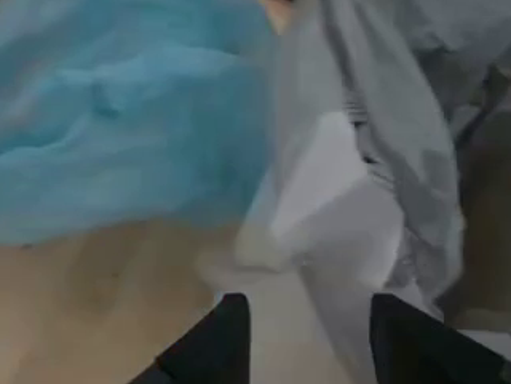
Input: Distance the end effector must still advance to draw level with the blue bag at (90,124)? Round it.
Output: 20 cm or so.
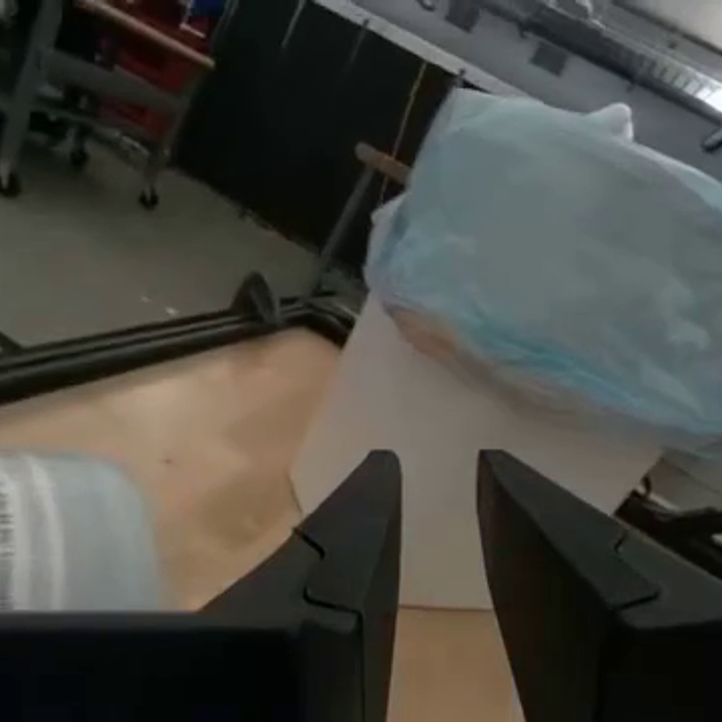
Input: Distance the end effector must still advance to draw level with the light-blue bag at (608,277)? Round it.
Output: 22 cm or so.
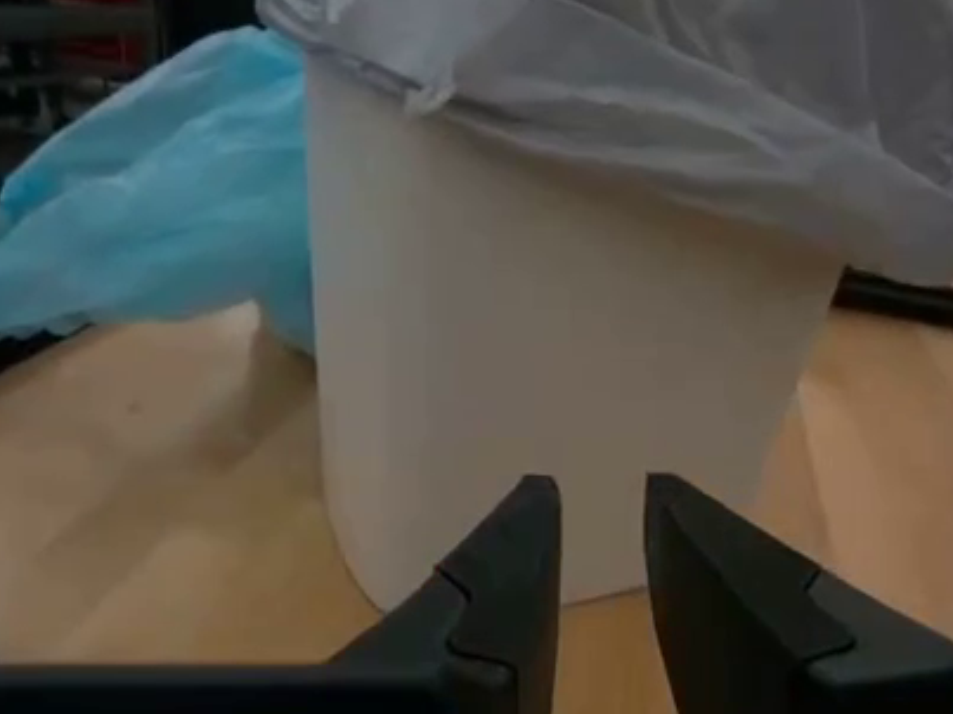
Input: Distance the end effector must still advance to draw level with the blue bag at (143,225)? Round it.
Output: 26 cm or so.
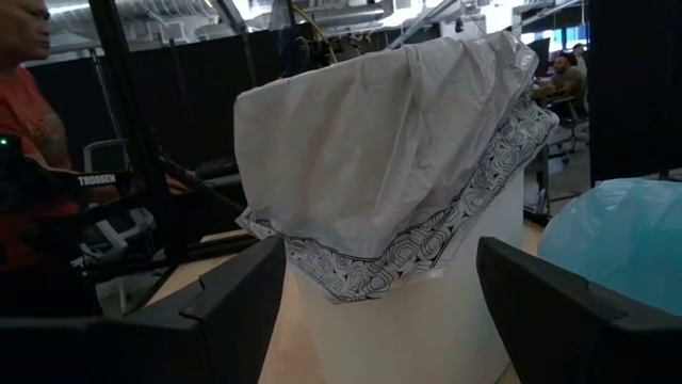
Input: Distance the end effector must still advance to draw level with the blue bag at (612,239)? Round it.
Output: 14 cm or so.
